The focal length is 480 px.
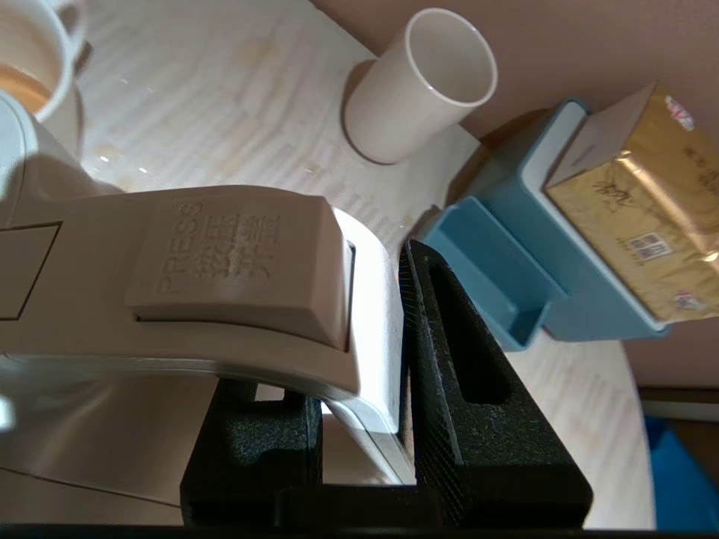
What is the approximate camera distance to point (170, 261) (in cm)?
5.8

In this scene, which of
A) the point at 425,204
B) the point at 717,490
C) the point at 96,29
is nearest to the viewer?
the point at 96,29

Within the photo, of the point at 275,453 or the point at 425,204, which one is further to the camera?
the point at 425,204

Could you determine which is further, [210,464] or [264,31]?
[264,31]

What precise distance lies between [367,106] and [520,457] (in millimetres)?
316

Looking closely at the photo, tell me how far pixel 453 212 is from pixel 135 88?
0.245 meters

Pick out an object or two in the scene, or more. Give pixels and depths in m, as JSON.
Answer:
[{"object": "plain beige cup", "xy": [420, 83], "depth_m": 0.305}, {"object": "blue holder", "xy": [510, 278], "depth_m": 0.401}, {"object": "gold packet", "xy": [660, 202], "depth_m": 0.307}]

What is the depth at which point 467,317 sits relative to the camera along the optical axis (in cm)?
9.4

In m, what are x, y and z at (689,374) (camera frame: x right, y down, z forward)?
(0.440, 0.141, 0.682)

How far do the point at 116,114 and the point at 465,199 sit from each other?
0.823 feet

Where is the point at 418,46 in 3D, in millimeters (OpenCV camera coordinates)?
(41, -158, 346)

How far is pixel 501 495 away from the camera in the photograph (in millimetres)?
66

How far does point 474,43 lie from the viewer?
34.0 centimetres

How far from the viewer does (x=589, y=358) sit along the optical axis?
464 millimetres

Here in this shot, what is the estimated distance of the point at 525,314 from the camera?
16.14 inches

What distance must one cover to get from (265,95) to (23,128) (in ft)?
0.975

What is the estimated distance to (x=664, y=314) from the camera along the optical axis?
359mm

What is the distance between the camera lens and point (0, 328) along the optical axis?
0.061m
